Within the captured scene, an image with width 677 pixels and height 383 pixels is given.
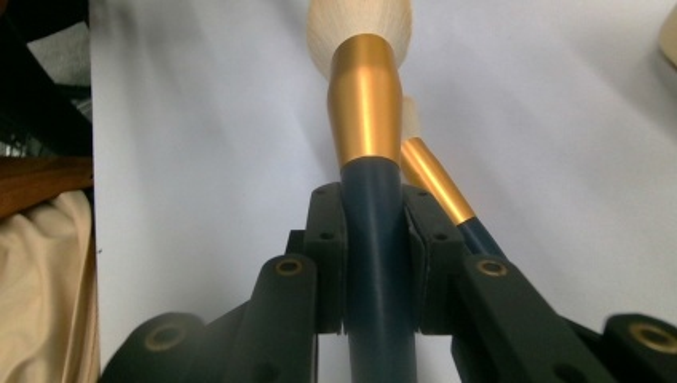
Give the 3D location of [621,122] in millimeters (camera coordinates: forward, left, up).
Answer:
(169, -140, 34)

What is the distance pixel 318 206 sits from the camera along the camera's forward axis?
88mm

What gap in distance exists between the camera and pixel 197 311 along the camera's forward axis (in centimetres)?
17.2

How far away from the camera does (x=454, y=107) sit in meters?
0.19

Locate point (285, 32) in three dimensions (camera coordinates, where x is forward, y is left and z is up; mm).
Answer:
(242, 37, 111)

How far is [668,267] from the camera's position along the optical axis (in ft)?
0.46

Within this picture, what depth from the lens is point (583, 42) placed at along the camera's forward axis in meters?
0.19

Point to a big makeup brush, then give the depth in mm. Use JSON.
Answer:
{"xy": [364, 96], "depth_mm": 90}

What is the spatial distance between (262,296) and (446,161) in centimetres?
14.1

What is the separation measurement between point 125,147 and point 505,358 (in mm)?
247

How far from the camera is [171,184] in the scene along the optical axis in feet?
0.68

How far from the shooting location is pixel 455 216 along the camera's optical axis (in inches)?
5.90

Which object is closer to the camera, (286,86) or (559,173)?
(559,173)

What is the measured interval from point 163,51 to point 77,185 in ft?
0.55

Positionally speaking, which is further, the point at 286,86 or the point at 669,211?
the point at 286,86

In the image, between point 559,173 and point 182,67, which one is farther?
point 182,67

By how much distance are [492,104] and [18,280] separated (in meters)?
0.34

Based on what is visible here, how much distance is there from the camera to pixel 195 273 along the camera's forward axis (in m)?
0.18
